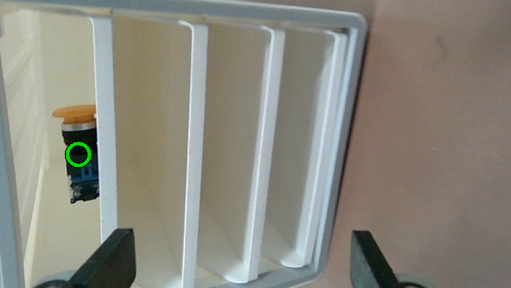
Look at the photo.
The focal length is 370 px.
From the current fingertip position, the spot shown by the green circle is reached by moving 14.2 centimetres left, 1.7 centimetres up and 13.2 centimetres forward.
